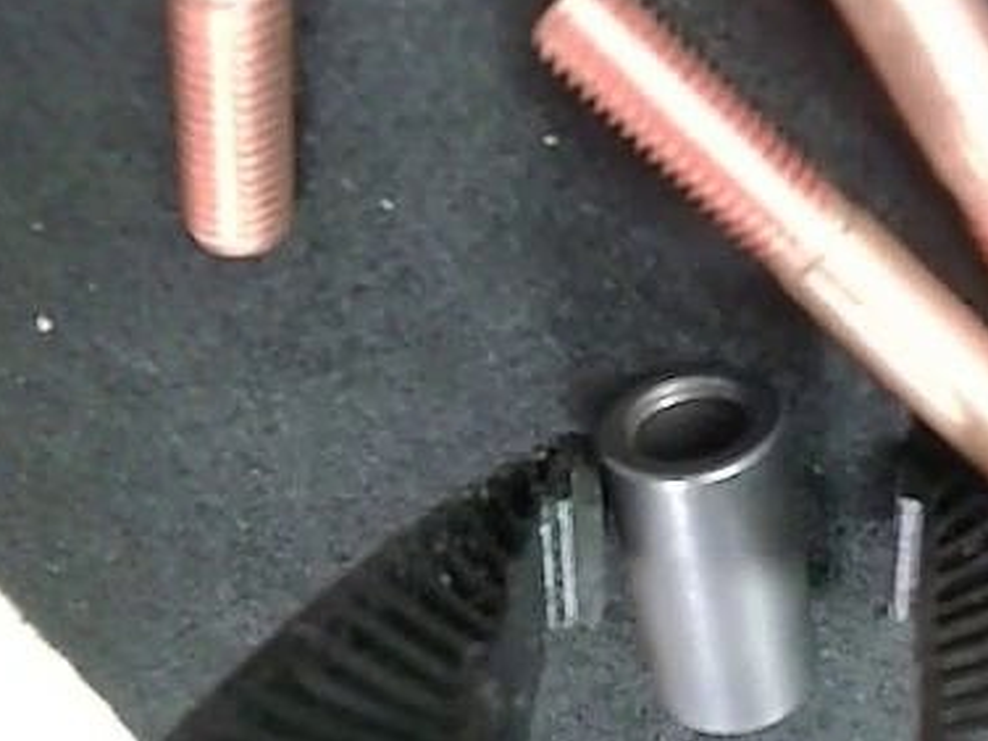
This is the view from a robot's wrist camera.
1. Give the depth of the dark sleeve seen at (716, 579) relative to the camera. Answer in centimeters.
About 12.2 cm from the camera.
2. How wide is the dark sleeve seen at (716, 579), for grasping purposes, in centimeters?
I'd say 1.9 cm.
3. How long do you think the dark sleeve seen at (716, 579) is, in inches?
That's around 1.6 in.
